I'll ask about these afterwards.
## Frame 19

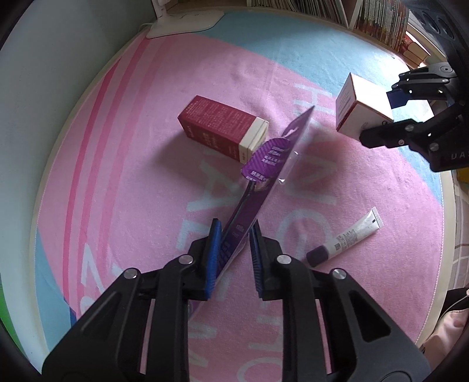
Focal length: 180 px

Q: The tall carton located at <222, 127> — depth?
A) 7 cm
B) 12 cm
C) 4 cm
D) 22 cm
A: B
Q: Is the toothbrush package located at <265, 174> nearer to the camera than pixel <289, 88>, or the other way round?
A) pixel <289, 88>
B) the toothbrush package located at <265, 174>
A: B
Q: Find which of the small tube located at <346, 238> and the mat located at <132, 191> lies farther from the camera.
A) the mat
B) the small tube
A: A
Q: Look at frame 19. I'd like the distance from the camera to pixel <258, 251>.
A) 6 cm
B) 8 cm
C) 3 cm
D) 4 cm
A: B
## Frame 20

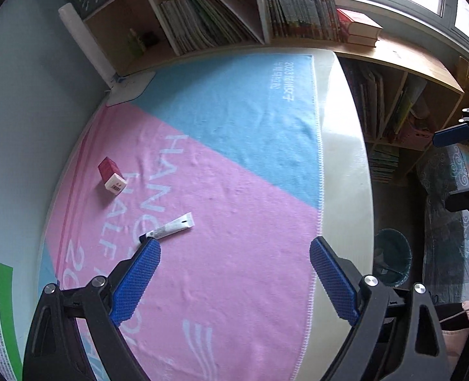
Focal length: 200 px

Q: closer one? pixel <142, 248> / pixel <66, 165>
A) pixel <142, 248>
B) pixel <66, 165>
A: A
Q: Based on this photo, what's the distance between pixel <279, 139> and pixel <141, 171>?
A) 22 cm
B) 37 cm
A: A
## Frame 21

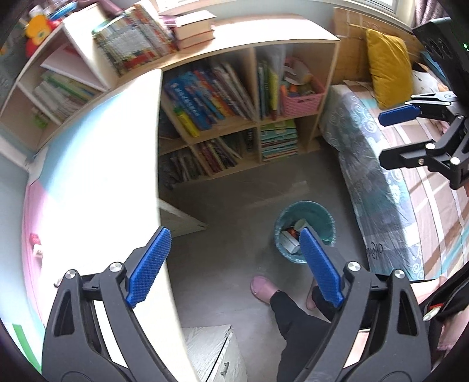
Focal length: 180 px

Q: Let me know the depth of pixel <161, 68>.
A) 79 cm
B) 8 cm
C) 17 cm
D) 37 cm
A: D
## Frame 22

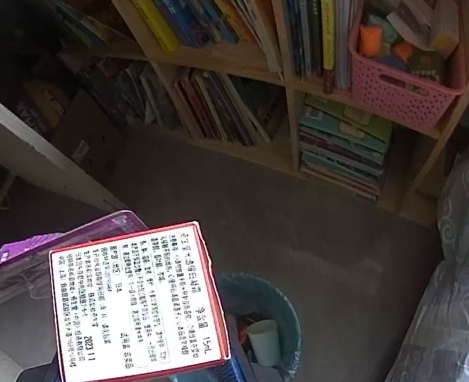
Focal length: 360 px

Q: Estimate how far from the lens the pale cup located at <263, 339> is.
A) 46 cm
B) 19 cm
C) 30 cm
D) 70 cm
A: D
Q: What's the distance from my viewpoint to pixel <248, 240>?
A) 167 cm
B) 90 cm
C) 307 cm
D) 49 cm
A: B
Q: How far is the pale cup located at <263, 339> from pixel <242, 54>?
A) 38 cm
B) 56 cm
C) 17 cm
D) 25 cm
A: B
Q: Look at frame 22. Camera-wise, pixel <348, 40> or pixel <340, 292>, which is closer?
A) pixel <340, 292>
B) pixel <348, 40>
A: B
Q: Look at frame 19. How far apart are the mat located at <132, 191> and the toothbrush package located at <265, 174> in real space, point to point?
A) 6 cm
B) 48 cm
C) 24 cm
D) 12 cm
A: D
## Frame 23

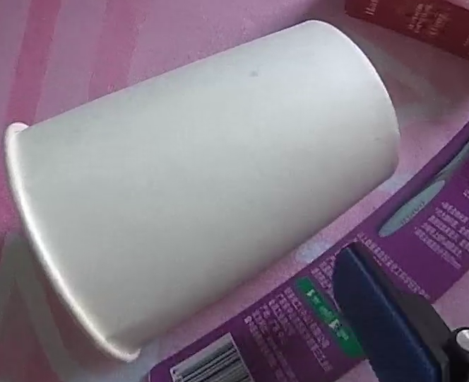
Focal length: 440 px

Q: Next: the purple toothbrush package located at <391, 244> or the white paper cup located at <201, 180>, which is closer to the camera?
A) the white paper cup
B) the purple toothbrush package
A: A
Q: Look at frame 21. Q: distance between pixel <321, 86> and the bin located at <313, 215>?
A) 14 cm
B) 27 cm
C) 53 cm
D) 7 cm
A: C
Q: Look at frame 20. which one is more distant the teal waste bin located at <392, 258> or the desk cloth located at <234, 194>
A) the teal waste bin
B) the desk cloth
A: A
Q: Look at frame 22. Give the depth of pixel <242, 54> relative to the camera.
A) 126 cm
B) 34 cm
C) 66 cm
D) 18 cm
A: C
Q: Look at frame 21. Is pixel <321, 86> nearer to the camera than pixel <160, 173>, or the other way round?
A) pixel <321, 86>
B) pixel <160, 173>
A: A
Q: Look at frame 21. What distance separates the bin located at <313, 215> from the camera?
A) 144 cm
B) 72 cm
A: B
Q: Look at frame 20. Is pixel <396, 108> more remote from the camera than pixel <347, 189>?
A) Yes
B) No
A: A
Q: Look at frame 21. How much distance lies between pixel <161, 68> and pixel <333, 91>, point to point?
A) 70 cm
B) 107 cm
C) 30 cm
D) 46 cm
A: A
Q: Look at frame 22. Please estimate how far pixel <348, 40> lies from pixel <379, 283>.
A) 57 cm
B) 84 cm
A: A
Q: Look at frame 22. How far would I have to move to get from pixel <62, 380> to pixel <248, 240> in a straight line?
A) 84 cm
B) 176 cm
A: A
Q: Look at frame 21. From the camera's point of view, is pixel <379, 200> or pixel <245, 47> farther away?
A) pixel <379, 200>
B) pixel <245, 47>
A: A
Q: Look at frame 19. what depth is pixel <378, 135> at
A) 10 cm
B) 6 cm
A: A
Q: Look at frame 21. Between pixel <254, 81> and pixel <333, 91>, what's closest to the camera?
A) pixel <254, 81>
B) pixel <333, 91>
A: A
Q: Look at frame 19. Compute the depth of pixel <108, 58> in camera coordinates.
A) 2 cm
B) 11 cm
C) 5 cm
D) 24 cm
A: D
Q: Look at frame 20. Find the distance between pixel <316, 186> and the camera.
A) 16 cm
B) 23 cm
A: B
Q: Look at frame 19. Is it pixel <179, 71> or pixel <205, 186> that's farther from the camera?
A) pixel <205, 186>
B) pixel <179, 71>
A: B
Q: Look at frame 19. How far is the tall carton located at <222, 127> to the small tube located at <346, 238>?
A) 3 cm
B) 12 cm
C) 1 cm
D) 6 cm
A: B
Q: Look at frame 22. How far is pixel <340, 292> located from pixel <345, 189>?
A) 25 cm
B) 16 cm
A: A
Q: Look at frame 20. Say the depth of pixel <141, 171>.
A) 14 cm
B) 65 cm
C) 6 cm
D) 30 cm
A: D
